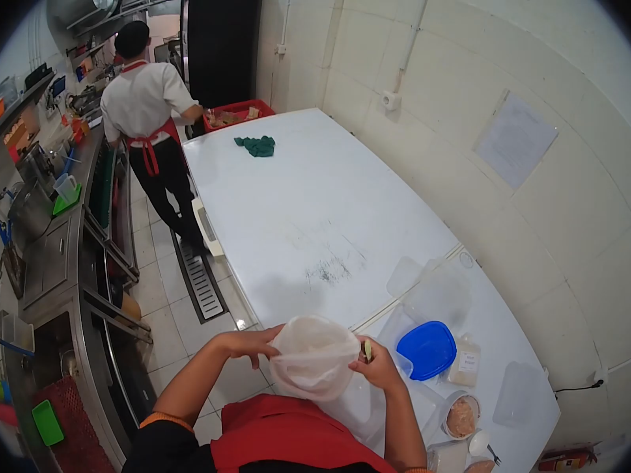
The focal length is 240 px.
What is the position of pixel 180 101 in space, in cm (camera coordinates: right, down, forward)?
(-59.8, -60.6, 83.3)

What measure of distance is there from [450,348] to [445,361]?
4.6 cm

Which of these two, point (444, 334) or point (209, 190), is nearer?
point (444, 334)

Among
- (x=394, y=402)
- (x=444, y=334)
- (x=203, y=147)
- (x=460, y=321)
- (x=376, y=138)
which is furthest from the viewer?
(x=376, y=138)

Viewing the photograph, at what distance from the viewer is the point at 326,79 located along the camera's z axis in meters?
1.30

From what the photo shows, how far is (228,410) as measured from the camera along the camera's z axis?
0.44m

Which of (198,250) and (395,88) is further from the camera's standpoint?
(198,250)

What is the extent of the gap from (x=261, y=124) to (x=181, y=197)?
0.77 m

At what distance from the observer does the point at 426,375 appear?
0.58m

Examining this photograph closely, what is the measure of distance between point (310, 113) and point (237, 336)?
4.338ft

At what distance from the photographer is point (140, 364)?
1114mm

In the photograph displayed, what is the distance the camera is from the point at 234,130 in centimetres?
111.0

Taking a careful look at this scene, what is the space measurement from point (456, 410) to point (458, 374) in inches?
4.52

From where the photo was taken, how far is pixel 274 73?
173.4cm

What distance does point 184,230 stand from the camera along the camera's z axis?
1.70 meters

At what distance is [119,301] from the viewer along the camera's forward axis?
3.498 feet

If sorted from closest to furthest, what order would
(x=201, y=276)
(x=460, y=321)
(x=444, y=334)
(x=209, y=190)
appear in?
(x=444, y=334) → (x=460, y=321) → (x=209, y=190) → (x=201, y=276)

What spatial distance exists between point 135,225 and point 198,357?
2.08 m

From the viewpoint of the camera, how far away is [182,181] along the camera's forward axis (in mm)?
1406

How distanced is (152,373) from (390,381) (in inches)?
68.47

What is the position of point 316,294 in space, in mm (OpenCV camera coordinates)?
(3, 169, 696)

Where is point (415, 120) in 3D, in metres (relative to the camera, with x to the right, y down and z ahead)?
(0.441, -0.517, 0.922)

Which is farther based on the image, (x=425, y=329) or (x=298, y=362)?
(x=425, y=329)
